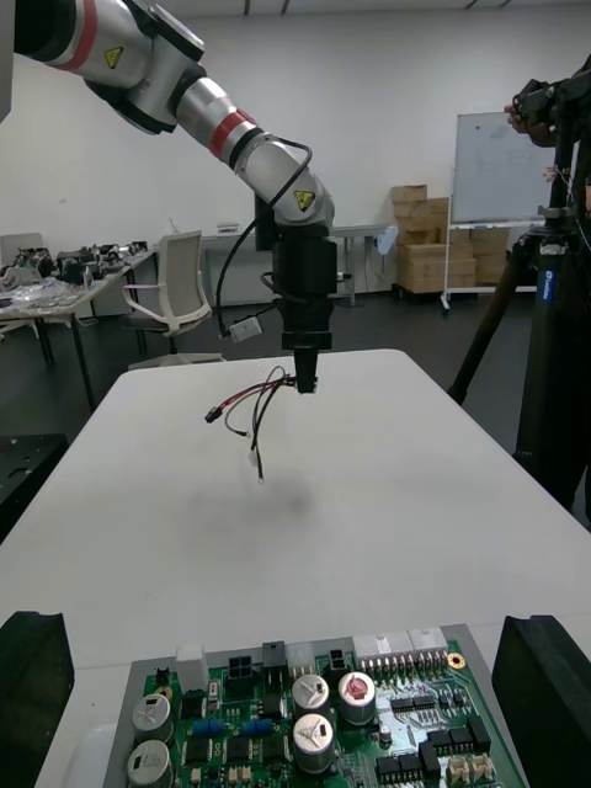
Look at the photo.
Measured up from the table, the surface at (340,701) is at 15.4 centimeters.
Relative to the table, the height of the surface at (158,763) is 15.8 centimeters.
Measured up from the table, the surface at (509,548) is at 0.0 centimeters.
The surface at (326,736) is 15.8 centimeters above the table.
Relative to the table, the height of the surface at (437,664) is 14.5 centimeters.
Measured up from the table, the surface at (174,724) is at 14.4 centimeters.
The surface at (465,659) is 14.3 centimeters above the table.
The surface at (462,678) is 14.3 centimeters above the table.
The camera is 37.5 centimeters above the table.
